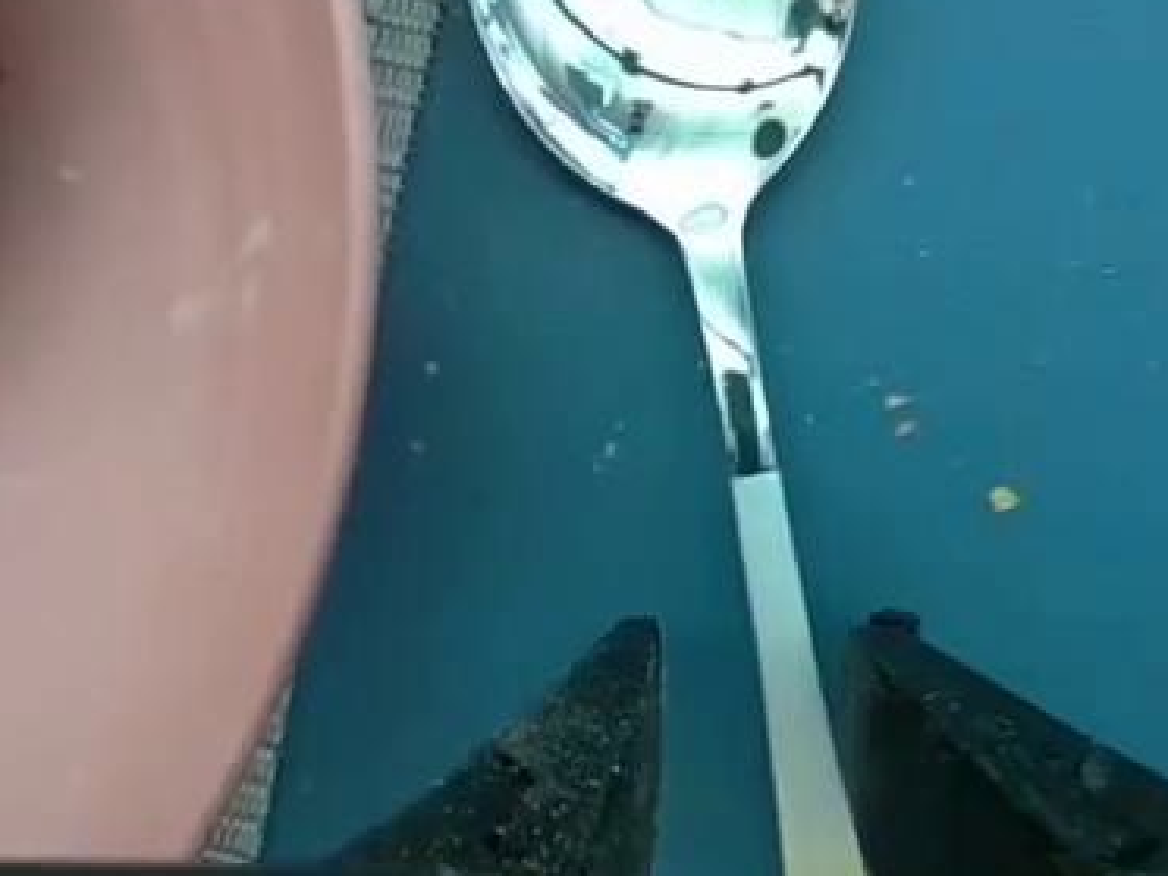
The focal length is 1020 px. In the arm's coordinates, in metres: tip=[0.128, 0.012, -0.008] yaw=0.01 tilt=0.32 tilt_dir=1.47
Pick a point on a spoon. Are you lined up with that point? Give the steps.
Spoon: at (708, 193)
Going straight down, the gripper lands at: (741, 640)
Offset right in the picture: about -0.005 m
Offset up in the picture: about 0.049 m
Picture right, in the arm's axes = (cos(yaw), sin(yaw)) = (cos(0.01), sin(0.01)) = (1.000, 0.010)
Picture up, in the arm's axes = (-sin(yaw), cos(yaw)) = (-0.010, 1.000)
Move = offset right * picture right + offset up * picture up = -0.005 * (1.000, 0.010) + 0.049 * (-0.010, 1.000) = (-0.005, 0.049) m
New position = tip + move = (0.128, 0.012) + (-0.005, 0.049) = (0.123, 0.061) m
Length of the move = sqrt((-0.005)^2 + 0.049^2) = 0.049 m
Lined up (within 0.02 m)? 0.049 >= 0.02, so no
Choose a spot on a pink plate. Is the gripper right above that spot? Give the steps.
Pink plate: at (20, 538)
Going straight down, the gripper lands at: (741, 640)
Offset right in the picture: about -0.073 m
Offset up in the picture: about 0.014 m
Picture right, in the arm's axes = (cos(yaw), sin(yaw)) = (cos(0.01), sin(0.01)) = (1.000, 0.010)
Picture up, in the arm's axes = (-sin(yaw), cos(yaw)) = (-0.010, 1.000)
Move = offset right * picture right + offset up * picture up = -0.073 * (1.000, 0.010) + 0.014 * (-0.010, 1.000) = (-0.073, 0.013) m
New position = tip + move = (0.128, 0.012) + (-0.073, 0.013) = (0.055, 0.025) m
Length of the move = sqrt((-0.073)^2 + 0.013^2) = 0.074 m
Lined up (within 0.02 m)? 0.074 >= 0.02, so no
